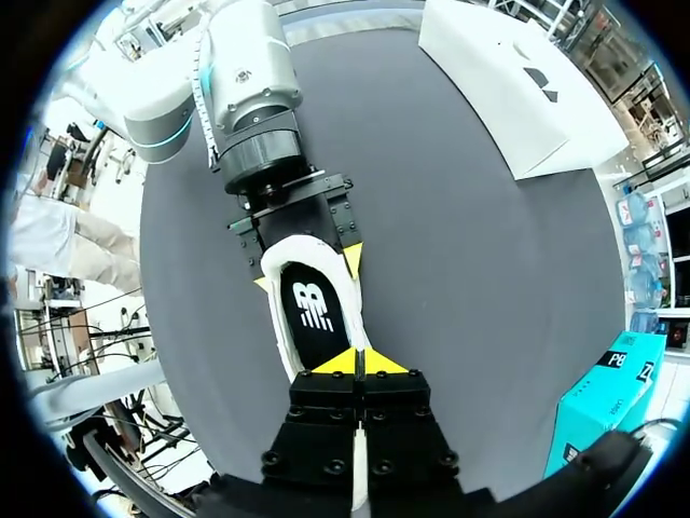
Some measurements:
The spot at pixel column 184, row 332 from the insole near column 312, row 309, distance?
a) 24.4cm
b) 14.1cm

a

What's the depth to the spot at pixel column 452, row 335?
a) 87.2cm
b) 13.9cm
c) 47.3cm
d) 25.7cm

d

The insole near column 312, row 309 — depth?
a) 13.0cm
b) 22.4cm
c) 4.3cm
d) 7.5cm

b

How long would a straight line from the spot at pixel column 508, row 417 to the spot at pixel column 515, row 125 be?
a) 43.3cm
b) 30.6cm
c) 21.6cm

a

